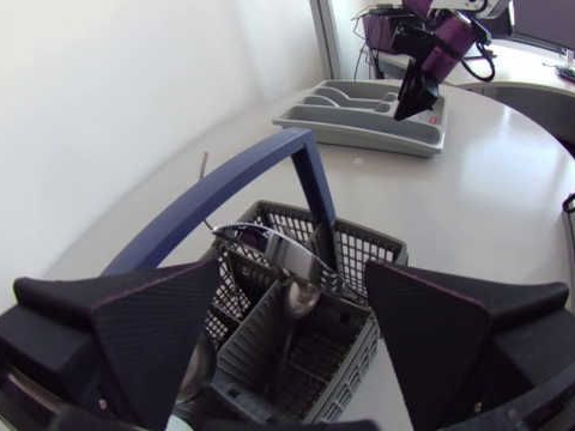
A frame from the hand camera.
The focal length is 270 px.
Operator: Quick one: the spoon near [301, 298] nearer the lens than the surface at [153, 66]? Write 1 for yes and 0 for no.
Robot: 1
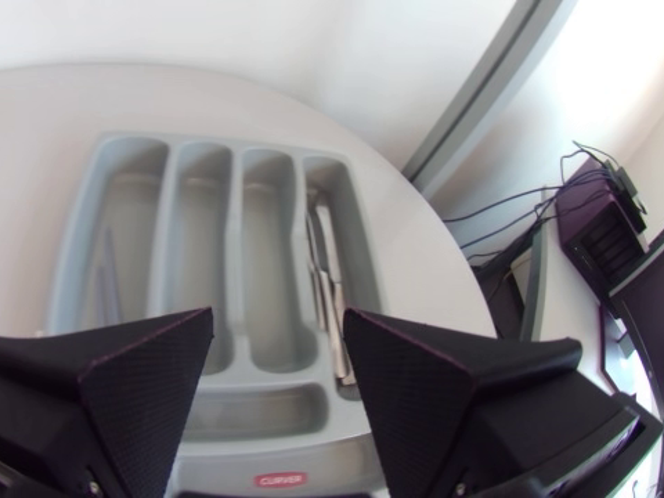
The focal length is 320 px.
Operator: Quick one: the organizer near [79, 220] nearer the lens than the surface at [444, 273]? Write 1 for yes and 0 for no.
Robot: 1
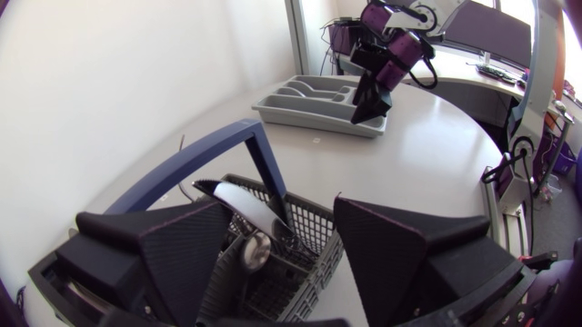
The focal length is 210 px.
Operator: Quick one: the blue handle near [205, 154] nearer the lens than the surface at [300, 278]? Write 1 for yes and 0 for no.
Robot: 1
